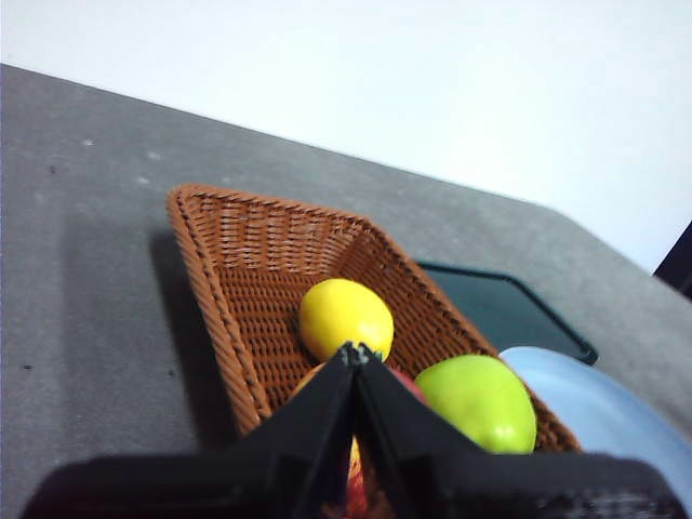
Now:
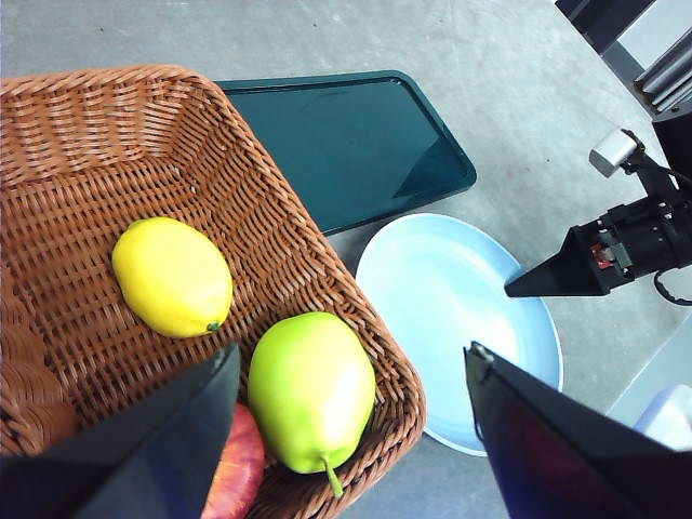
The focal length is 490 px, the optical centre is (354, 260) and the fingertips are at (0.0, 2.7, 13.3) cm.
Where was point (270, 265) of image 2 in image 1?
[419, 348]
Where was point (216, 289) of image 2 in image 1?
[384, 326]
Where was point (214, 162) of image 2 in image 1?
[372, 278]
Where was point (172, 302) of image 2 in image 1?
[348, 326]
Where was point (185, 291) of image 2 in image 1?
[359, 321]
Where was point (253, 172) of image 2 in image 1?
[406, 278]
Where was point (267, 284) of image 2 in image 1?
[415, 366]
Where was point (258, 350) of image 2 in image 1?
[421, 375]
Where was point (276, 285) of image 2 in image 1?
[422, 366]
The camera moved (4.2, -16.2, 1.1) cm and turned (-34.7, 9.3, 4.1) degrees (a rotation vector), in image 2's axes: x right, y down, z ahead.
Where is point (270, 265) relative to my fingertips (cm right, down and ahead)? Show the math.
Same point in image 1: (419, 348)
Lens distortion: small
Corrected for the turn = (419, 348) rotated by (34.7, -9.3, -4.1) degrees = (334, 34)
Disparity in y = 34 - 265 = -231 px
Pixels from centre = 34 - 260 = -226 px
Depth = (focal length * move down - pixels from centre * move ahead) / disparity = (490 * (-16.2) - (-226) * 1.1) / (-231) = (-7938 - (-248.6)) / (-231) = -7689.4 / (-231) = 33.3 cm
Right of the camera = (x - centre x) * depth / focal length = (270 - 354) * 33.3 / 490 = -5.7 cm
Down from the camera = (y - centre y) * depth / focal length = (265 - 260) * 33.3 / 490 = 0.3 cm
Offset = (right, down, depth) - fingertips = (-5.7, 0.3, 33.3) - (0.0, 2.7, 13.3) = (-5.7, -2.4, 20.0) cm
Is that point where the fingertips would close? no
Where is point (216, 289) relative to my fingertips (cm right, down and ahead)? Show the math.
Same point in image 1: (384, 326)
Lens distortion: small
Corrected for the turn = (384, 326) rotated by (34.7, -9.3, -4.1) degrees = (294, 10)
Disparity in y = 10 - 289 = -279 px
Pixels from centre = 10 - 260 = -250 px
Depth = (focal length * move down - pixels from centre * move ahead) / disparity = (490 * (-16.2) - (-250) * 1.1) / (-279) = (-7938 - (-275)) / (-279) = -7663 / (-279) = 27.5 cm
Right of the camera = (x - centre x) * depth / focal length = (216 - 354) * 27.5 / 490 = -7.7 cm
Down from the camera = (y - centre y) * depth / focal length = (289 - 260) * 27.5 / 490 = 1.6 cm
Offset = (right, down, depth) - fingertips = (-7.7, 1.6, 27.5) - (0.0, 2.7, 13.3) = (-7.7, -1.1, 14.2) cm
Is that point where the fingertips would close? no
